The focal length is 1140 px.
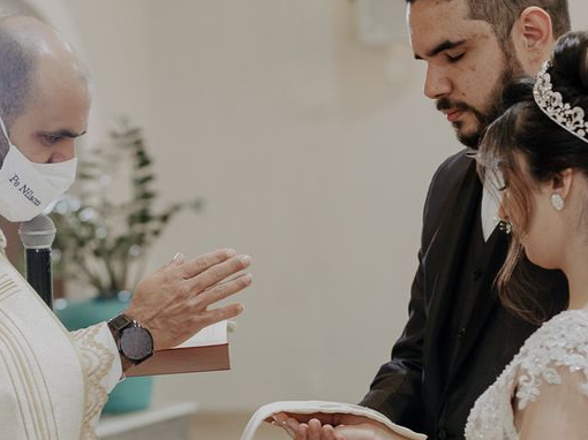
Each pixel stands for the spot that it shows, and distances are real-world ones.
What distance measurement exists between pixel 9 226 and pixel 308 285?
2.25 metres

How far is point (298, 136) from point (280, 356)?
5.10ft

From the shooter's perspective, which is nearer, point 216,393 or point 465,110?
point 465,110

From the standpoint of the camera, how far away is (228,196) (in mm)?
8229

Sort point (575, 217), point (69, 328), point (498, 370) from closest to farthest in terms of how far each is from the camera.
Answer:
point (575, 217), point (498, 370), point (69, 328)

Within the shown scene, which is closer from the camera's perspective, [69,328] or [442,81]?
[442,81]

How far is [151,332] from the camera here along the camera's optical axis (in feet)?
8.03

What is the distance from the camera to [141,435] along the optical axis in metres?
5.54

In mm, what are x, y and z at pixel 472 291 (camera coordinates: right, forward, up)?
(389, 2493, -157)

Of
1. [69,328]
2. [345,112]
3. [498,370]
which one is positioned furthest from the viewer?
[345,112]

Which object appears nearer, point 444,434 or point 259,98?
point 444,434

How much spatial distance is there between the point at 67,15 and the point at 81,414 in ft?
17.9

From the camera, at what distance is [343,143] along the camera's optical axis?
7.91 m

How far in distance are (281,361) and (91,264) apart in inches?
59.9

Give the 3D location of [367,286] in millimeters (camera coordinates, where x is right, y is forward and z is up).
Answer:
(502, 7836, -455)

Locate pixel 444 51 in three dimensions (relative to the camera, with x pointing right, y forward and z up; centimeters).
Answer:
(34, 260, 38)

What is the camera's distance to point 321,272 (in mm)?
7966

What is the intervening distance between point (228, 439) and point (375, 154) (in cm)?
216

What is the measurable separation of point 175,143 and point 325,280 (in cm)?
153

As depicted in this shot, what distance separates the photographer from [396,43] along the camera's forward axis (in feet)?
25.4

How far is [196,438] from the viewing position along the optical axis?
302 inches

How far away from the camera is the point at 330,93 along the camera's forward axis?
7.93 m

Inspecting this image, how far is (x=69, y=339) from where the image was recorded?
232cm
